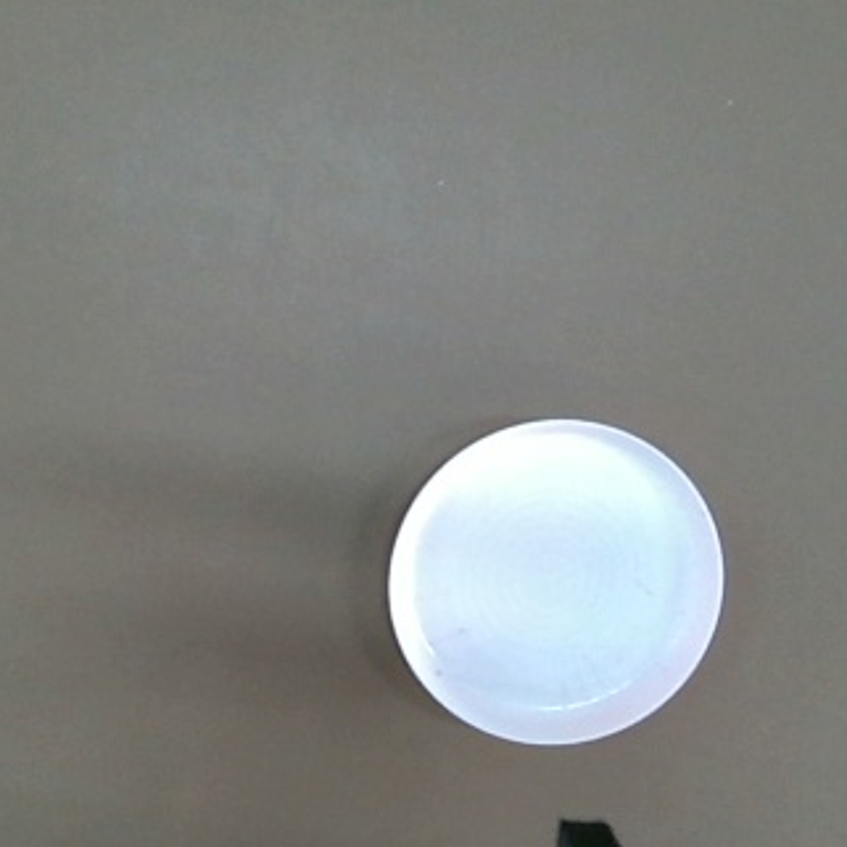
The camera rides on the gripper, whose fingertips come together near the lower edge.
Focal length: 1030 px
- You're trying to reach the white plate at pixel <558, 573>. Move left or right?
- right
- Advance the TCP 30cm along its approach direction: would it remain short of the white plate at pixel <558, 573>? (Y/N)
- Y
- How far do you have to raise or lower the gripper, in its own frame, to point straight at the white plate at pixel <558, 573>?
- 4.4cm down
